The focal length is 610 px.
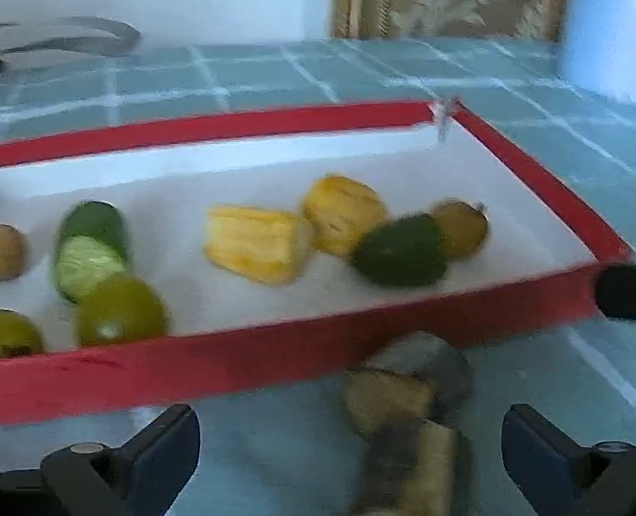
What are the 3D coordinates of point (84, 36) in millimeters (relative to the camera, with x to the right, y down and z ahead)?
(-244, -230, 579)

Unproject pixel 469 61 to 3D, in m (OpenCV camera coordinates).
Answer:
(0.164, -0.216, 0.634)

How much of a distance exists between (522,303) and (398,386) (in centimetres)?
8.5

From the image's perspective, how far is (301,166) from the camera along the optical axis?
368mm

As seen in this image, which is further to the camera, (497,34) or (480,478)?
(497,34)

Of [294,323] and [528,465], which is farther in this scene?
[294,323]

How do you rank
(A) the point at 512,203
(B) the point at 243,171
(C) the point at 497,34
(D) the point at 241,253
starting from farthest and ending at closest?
(C) the point at 497,34 → (B) the point at 243,171 → (A) the point at 512,203 → (D) the point at 241,253

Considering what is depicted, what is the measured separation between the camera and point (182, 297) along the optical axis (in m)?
0.260

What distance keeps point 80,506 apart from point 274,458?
12.1cm

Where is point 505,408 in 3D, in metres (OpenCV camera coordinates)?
(0.069, 0.056, 0.215)

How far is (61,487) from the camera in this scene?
3.26 inches

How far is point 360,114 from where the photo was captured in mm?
379

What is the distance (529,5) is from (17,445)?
0.881 m

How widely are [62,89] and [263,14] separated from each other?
38.0 centimetres

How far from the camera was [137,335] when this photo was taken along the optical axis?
203 millimetres

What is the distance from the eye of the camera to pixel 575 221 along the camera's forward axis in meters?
0.286

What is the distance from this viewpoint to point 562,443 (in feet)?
0.342

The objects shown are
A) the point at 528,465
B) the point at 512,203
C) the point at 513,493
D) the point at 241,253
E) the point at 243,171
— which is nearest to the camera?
the point at 528,465

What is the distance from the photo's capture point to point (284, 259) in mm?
261

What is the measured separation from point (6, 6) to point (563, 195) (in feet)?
2.316

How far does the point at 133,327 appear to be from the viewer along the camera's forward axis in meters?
0.203

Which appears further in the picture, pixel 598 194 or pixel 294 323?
pixel 598 194

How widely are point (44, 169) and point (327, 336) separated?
0.215 meters
